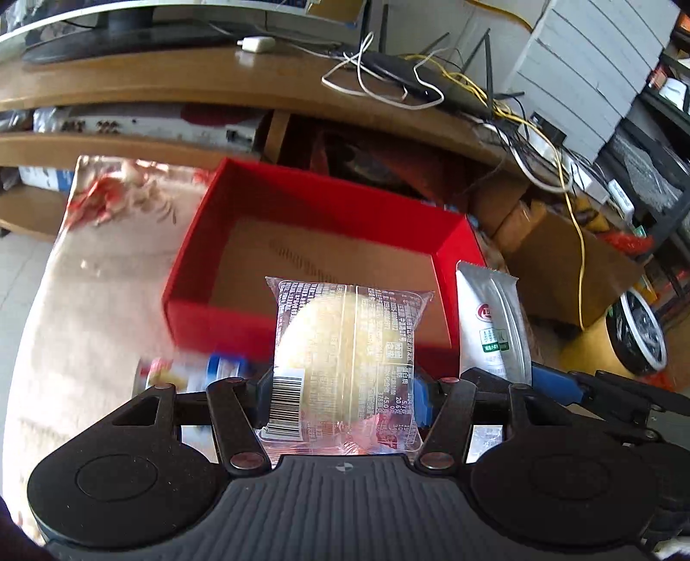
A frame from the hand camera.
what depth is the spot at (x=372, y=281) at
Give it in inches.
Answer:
13.6 in
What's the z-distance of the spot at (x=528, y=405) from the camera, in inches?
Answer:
3.2 in
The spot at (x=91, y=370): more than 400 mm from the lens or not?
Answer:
Nope
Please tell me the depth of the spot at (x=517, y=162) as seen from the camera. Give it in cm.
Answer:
39.8 cm
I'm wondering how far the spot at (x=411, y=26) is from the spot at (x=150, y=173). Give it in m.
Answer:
0.617 m
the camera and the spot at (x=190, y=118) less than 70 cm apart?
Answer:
Yep
